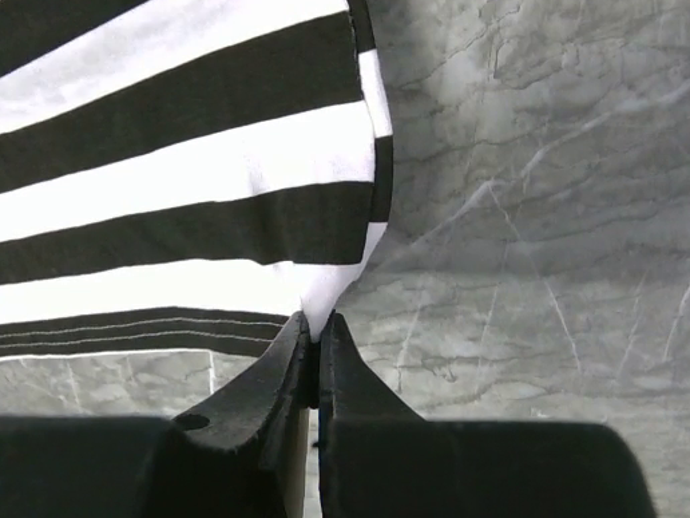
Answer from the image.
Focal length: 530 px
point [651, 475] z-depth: 18.0 cm
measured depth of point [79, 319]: 21.6 cm
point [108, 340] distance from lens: 21.9 cm
